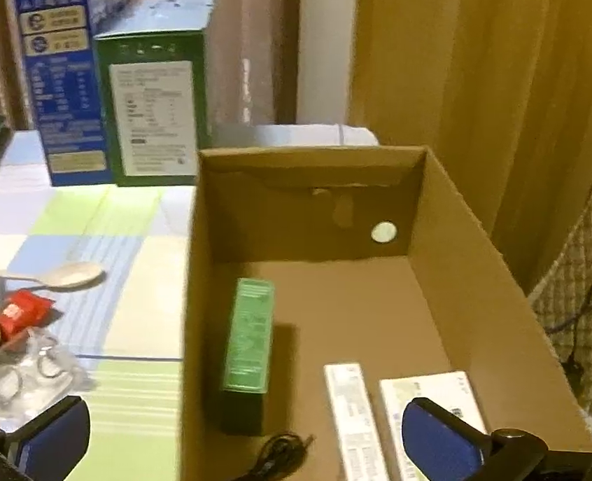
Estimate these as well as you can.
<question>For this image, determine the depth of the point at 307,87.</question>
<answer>129.7 centimeters.</answer>
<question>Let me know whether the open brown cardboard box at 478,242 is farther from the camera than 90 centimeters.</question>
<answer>No.</answer>
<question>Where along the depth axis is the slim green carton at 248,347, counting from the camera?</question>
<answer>37.1 centimeters.</answer>
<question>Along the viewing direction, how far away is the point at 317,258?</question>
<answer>54.0 centimeters.</answer>
